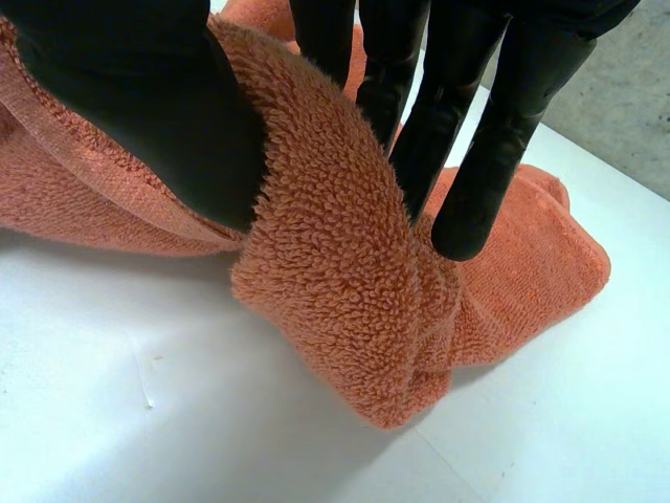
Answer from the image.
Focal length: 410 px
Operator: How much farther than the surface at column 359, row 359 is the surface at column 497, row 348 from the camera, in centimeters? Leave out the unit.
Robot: 8.6
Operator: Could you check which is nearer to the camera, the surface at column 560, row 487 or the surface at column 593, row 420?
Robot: surface at column 560, row 487
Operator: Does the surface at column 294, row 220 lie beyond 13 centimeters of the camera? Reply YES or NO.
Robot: NO.
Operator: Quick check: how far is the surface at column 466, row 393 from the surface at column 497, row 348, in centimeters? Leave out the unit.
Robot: 2.8
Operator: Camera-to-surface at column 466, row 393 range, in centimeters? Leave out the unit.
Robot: 19.4
